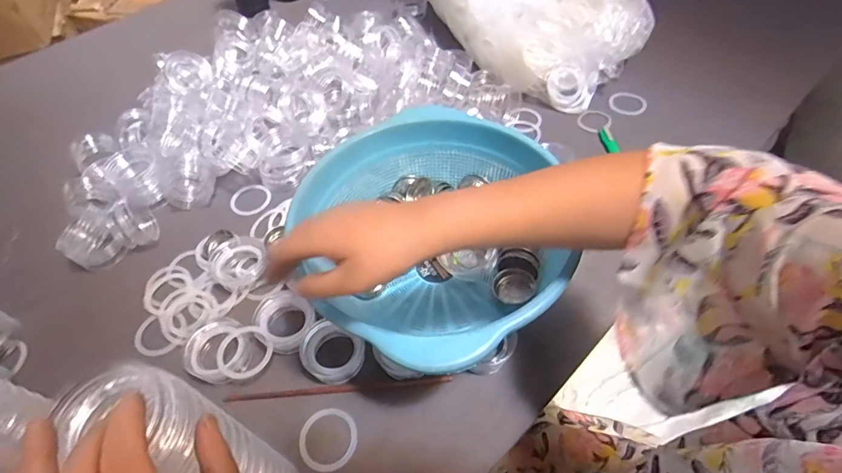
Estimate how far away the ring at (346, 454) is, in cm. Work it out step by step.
Opposite edges: (328, 408), (328, 472)
Actual span ≈ 6.5 cm
Apparent span = 472 − 408 = 64 px
Focal length ≈ 460 px
Depth = focal length × actual span ÷ apparent span = 460 × 6.5 ÷ 64 = 46.7 cm
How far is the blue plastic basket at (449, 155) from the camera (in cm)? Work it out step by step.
Opposite edges: (286, 220), (579, 260)
Actual span ≈ 31.6 cm
Apparent span = √((579 − 286)² + (260 − 220)²) = 296 px
Depth = focal length × actual span ÷ apparent span = 460 × 31.6 ÷ 296 = 49.1 cm
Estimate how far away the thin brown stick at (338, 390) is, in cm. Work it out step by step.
Opposite edges: (225, 398), (451, 380)
Actual span ≈ 24.3 cm
Apparent span = √((451 − 225)² + (398 − 380)²) = 227 px
Depth = focal length × actual span ÷ apparent span = 460 × 24.3 ÷ 227 = 49.2 cm
